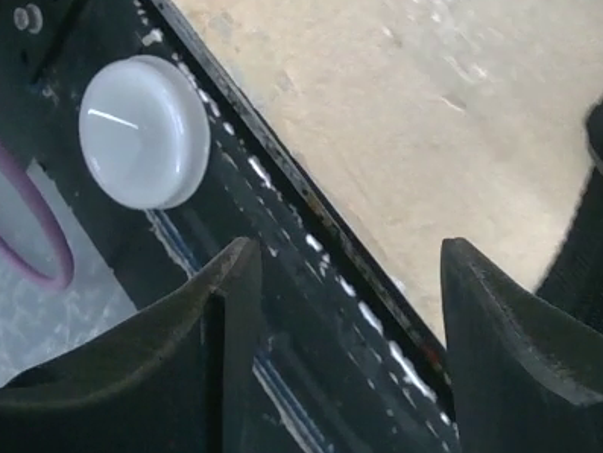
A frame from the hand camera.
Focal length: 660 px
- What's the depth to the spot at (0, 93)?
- 34.4 cm
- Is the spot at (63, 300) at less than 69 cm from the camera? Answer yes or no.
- Yes
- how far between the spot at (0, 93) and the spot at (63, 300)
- 11.1 cm
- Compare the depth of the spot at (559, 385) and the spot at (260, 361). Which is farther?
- The spot at (260, 361)
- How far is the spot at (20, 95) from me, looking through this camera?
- 33.3 cm
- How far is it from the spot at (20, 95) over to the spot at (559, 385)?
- 32.3 cm
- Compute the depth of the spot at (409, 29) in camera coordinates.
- 21.0 cm
